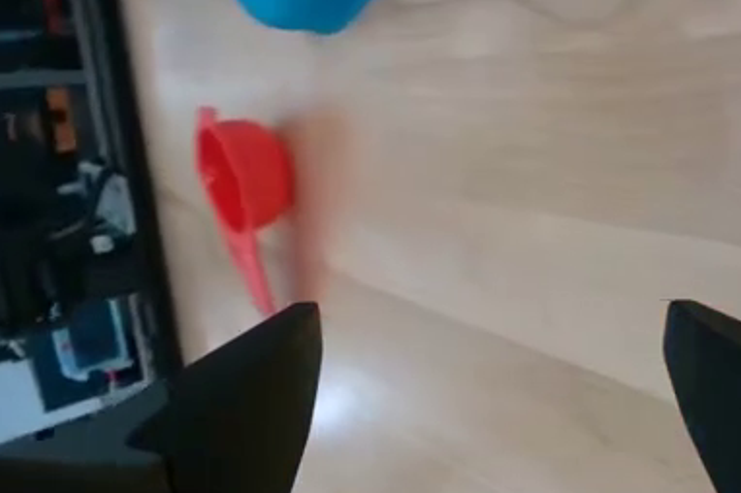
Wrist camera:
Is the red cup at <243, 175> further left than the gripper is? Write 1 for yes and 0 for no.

1

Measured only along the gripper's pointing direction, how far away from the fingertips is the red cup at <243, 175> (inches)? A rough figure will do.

roughly 7 inches

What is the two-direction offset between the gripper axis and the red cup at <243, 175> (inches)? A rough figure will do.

left by 4 inches / down by 1 inch

